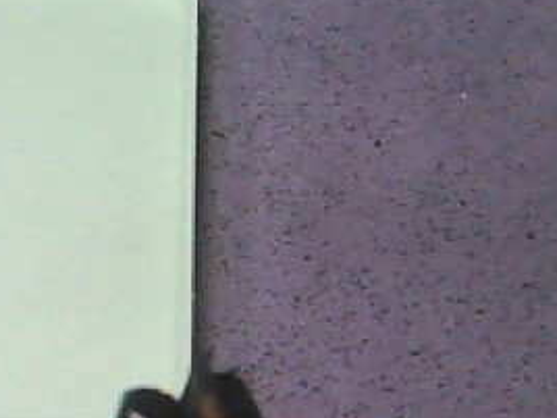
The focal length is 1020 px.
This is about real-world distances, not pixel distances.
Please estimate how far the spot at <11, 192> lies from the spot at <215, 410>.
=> approx. 29.4 centimeters
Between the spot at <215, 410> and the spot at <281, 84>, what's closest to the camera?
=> the spot at <215, 410>
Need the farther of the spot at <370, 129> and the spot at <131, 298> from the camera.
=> the spot at <370, 129>
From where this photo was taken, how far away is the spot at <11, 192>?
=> approx. 38.1 centimeters
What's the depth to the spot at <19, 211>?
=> approx. 37.4 centimeters
